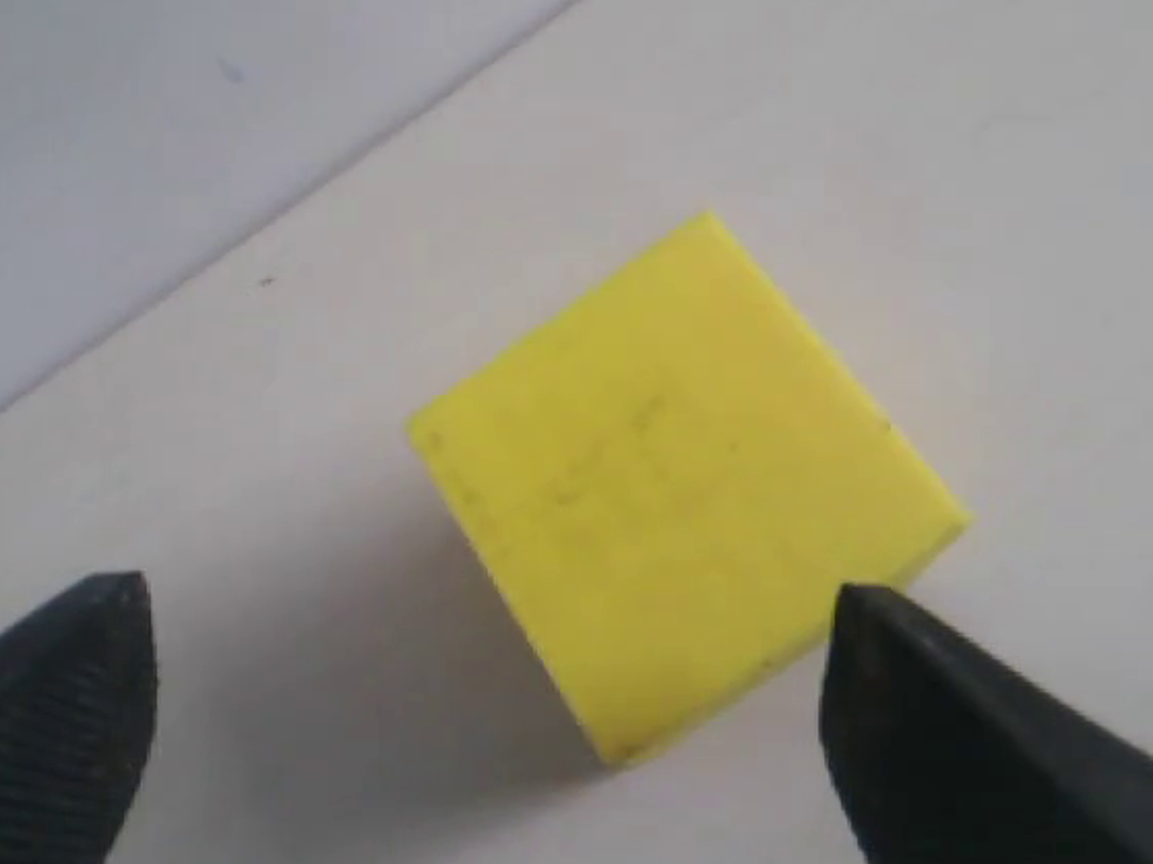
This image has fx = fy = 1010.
* **estimated width of the yellow cube at (670,474):** 6 centimetres
